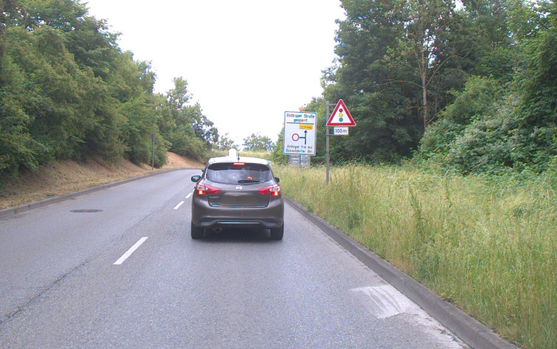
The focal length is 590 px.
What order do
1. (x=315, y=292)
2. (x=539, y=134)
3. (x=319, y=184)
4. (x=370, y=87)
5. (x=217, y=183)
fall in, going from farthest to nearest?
(x=370, y=87) → (x=539, y=134) → (x=319, y=184) → (x=217, y=183) → (x=315, y=292)

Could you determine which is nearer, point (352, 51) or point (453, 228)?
point (453, 228)

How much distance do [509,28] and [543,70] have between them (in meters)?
2.64

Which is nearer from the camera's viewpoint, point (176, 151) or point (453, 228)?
point (453, 228)

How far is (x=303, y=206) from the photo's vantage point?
58.0 feet

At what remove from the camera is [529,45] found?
1907cm

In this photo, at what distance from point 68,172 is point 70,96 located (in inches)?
302

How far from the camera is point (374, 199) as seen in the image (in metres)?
11.6

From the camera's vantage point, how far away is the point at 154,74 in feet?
146

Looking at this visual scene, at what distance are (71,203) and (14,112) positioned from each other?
9.84ft

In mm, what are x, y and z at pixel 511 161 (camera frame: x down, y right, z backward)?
(-436, 7927, -20016)

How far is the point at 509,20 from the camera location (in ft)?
69.4

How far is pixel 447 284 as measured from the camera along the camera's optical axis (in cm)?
621

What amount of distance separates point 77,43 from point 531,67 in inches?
834

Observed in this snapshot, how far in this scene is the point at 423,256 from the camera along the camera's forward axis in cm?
709

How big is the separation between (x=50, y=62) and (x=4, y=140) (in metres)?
6.71

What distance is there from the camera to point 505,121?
814 inches

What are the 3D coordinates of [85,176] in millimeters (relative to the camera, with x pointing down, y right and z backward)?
(88, -9616, -29229)

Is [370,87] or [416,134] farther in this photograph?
[370,87]

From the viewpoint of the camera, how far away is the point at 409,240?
7.91m

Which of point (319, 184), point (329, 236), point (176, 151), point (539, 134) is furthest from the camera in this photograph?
point (176, 151)

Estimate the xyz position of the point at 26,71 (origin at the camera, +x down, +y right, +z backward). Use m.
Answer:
(-3.46, -8.89, -20.57)

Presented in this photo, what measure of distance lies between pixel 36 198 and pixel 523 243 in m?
15.2
